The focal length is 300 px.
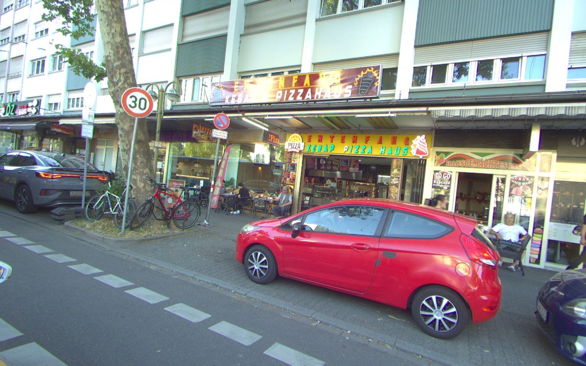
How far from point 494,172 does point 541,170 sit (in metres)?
0.98

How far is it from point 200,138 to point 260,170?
353 cm

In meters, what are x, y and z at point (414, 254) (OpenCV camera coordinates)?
(1.44, 0.73, 3.60)

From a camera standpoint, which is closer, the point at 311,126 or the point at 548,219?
the point at 548,219

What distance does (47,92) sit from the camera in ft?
71.1

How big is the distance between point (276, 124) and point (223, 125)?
10.5 feet

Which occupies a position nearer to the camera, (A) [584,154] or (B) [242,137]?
(A) [584,154]

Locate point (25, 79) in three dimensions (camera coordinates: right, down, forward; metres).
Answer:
(-20.88, -8.34, 23.41)

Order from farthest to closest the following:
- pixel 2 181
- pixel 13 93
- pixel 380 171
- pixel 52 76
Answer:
1. pixel 13 93
2. pixel 52 76
3. pixel 380 171
4. pixel 2 181

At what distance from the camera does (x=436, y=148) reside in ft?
28.8

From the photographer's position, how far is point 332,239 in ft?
13.3

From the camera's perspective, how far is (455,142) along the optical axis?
27.9 ft

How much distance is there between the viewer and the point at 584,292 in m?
3.05

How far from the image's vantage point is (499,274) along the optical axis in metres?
3.46

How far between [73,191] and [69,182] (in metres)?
0.27

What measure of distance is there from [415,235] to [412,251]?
264mm

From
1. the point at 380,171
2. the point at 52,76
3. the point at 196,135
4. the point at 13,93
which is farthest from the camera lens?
the point at 13,93

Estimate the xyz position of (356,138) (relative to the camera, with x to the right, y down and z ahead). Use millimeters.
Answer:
(2060, -1674, 9917)

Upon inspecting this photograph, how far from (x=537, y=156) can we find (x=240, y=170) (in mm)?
10079

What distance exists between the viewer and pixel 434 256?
352cm

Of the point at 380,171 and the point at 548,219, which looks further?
the point at 380,171

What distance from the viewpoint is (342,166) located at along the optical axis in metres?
13.7

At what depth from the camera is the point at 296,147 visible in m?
11.0
